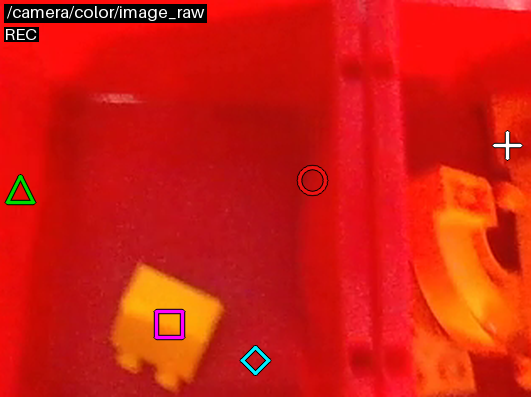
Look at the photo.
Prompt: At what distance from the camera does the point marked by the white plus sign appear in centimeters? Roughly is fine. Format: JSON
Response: {"value_cm": 27}

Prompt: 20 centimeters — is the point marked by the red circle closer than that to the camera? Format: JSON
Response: {"value": false}

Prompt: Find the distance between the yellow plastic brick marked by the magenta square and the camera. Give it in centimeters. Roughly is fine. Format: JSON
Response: {"value_cm": 22}

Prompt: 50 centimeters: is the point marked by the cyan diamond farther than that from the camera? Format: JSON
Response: {"value": false}

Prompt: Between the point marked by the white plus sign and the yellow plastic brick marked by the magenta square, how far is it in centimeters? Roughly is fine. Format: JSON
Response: {"value_cm": 15}

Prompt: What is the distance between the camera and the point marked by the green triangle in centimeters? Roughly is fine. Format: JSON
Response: {"value_cm": 22}

